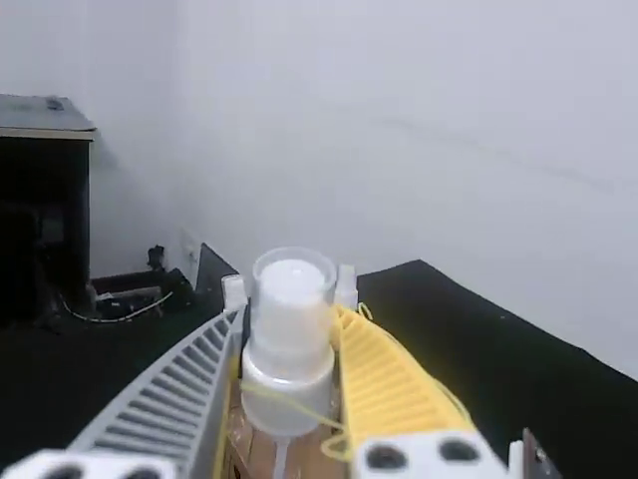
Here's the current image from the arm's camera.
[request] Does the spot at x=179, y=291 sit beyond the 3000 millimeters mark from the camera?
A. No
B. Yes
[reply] A
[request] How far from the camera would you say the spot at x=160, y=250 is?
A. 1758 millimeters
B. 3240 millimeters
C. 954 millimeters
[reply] A
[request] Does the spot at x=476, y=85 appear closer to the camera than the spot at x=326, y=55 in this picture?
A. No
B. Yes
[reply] B
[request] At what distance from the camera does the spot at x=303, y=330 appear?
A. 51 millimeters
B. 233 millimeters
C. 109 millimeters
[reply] C
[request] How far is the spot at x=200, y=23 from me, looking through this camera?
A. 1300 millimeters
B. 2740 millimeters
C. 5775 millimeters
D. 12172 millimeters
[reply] A
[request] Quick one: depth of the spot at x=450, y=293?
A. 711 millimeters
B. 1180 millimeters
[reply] A
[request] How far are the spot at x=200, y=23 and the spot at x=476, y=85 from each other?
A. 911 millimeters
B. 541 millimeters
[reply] A
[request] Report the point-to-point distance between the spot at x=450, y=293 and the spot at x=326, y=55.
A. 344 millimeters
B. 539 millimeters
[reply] B
